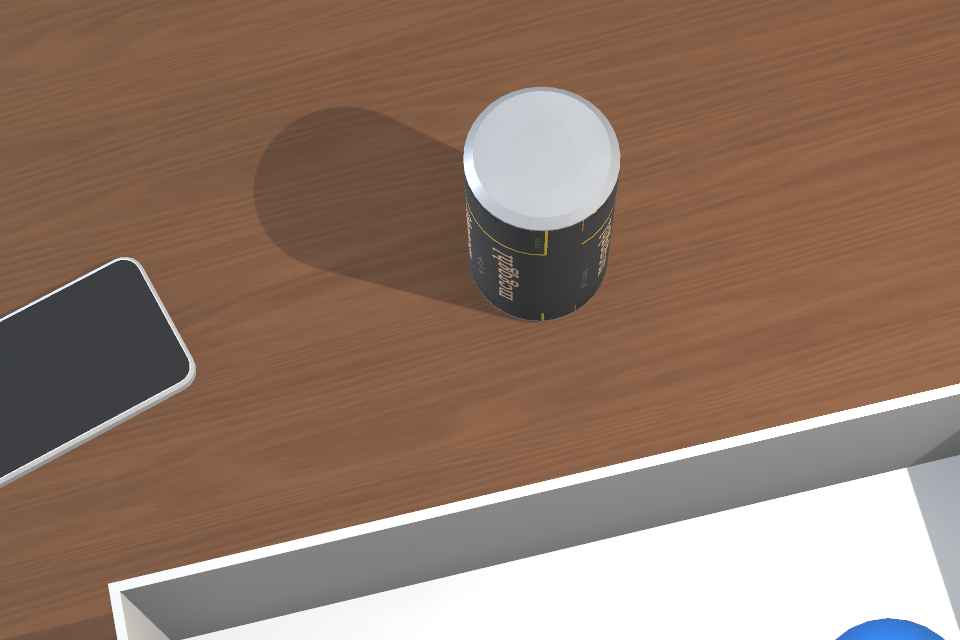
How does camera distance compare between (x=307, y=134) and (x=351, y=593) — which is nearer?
(x=351, y=593)

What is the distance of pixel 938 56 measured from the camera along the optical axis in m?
0.920

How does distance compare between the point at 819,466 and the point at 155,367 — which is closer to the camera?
the point at 819,466

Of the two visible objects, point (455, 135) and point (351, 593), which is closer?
point (351, 593)

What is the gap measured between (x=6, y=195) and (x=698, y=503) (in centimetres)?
36.8

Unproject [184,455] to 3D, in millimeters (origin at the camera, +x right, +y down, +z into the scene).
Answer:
(-137, 63, 858)

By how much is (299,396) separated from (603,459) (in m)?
0.145

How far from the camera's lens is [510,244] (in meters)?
0.788

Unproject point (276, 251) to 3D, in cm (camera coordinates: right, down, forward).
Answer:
(-9.8, -3.3, 89.1)

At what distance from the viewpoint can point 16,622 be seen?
83.4cm

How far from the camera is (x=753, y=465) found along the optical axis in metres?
0.770

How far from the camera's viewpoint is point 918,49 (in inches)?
36.28

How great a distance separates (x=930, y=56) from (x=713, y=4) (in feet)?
0.364

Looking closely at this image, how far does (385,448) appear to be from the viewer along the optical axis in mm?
858

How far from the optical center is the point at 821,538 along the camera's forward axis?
32.96 inches

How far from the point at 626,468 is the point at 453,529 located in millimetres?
77

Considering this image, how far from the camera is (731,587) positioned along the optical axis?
2.724ft
